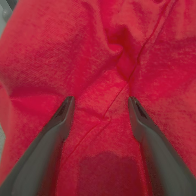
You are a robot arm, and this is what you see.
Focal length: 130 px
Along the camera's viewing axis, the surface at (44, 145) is 67 mm out.
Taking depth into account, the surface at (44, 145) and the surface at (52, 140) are 5 mm apart.
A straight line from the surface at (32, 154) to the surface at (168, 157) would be 64 mm long.
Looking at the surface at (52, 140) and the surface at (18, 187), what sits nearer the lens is the surface at (18, 187).
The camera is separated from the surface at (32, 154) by 62 mm.
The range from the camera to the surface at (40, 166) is 60 mm.
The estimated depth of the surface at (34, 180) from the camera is 55 mm.
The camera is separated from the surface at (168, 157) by 62 mm.
